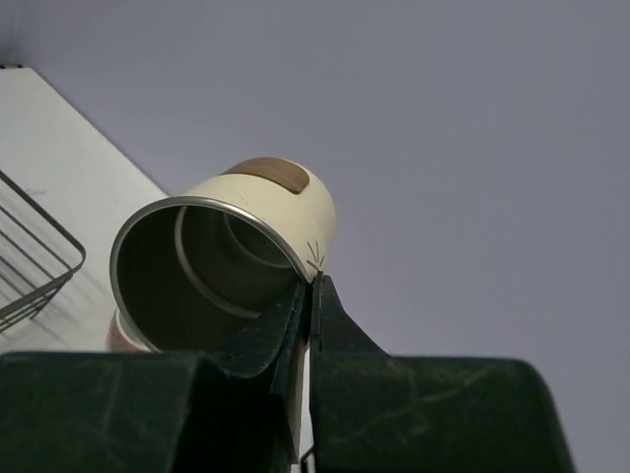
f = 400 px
Q: Point <263, 450> closer than 40 mm to the lens?
A: no
Q: I'd like to know how much farther point <133, 166> is than point <228, 138> from where the camera is.
A: 116 mm
Q: Point <222, 195> to point <133, 166>, how far?
A: 648 mm
Q: Point <423, 414> vs point <222, 195>: is the first one nearer the camera?
A: yes
